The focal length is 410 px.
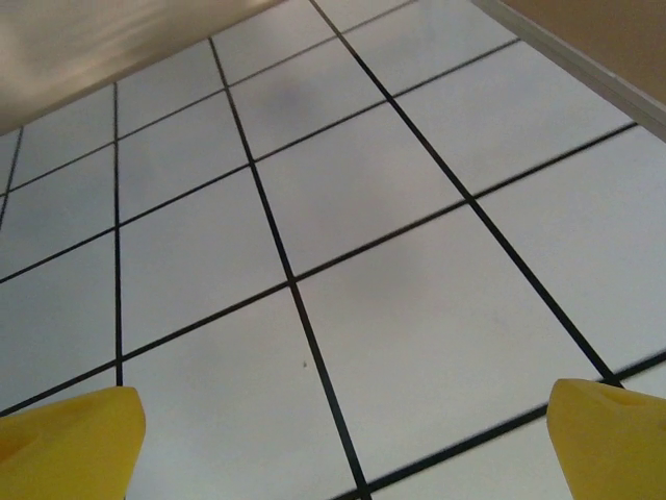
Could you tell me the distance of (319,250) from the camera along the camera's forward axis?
0.218 metres

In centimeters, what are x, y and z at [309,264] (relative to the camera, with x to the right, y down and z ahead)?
(-1.2, 0.5, 21.5)

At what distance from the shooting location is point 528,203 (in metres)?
0.200

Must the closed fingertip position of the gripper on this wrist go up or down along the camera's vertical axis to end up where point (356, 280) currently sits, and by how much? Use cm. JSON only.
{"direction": "up", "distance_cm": 2.1}

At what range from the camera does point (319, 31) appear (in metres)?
0.340

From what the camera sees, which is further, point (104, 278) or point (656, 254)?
point (104, 278)

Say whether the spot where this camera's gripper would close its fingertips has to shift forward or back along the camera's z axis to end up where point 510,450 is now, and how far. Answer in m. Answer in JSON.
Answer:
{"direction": "forward", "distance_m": 0.054}

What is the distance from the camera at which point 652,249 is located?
0.172 metres

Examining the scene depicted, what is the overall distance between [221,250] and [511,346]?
6.27 inches

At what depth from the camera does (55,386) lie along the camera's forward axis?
21.6 centimetres

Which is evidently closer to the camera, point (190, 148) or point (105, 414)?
point (105, 414)

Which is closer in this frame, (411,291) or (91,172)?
(411,291)

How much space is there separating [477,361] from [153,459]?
0.481 feet

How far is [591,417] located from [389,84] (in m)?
0.248

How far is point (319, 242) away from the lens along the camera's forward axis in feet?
0.726

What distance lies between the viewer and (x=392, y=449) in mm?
157

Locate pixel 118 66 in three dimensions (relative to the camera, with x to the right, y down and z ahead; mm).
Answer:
(-213, -187, 405)

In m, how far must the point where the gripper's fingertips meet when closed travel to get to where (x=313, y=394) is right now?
0.089

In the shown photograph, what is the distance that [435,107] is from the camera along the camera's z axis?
0.254 m

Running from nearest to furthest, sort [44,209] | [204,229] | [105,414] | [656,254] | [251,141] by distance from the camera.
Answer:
[105,414] < [656,254] < [204,229] < [251,141] < [44,209]

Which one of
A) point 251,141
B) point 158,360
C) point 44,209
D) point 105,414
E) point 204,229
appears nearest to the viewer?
point 105,414

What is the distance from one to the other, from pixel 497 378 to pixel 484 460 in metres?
0.031

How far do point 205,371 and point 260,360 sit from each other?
0.094 ft

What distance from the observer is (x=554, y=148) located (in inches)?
8.41

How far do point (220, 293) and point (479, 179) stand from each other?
5.91 inches

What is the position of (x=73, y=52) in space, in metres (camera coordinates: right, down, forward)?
(-0.246, -0.191, 0.386)

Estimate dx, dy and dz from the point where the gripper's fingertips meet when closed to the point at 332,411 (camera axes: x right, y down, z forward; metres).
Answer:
(-0.002, 0.031, 0.078)
